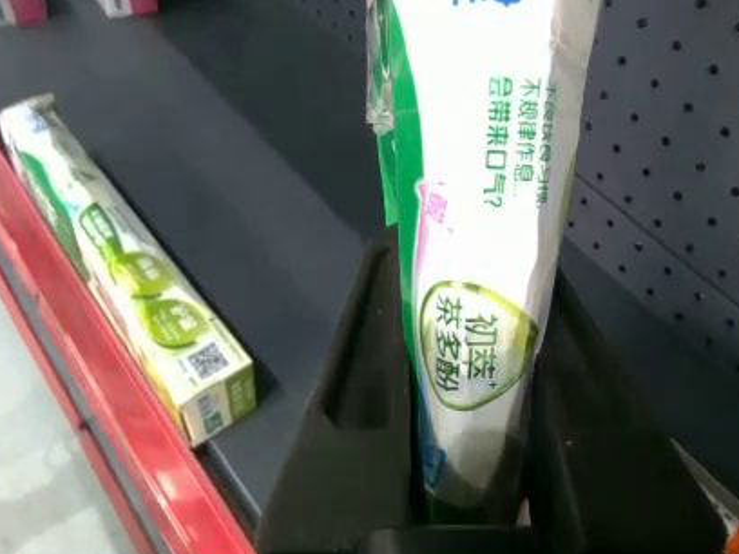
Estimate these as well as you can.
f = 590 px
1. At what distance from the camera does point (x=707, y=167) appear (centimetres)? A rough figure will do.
Around 32 cm.
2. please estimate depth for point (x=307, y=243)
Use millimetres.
Close to 375 mm.
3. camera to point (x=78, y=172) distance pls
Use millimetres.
Depth: 331 mm.
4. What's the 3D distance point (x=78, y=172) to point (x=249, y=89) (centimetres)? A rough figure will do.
Close to 16 cm.
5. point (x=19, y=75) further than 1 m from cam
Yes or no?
no
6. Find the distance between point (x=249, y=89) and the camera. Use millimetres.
446 mm.
